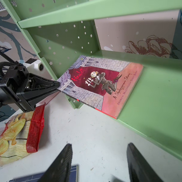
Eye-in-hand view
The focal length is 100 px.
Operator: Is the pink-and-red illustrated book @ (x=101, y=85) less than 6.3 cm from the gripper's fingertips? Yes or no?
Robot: No
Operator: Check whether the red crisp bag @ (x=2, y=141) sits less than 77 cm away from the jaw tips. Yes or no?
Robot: Yes
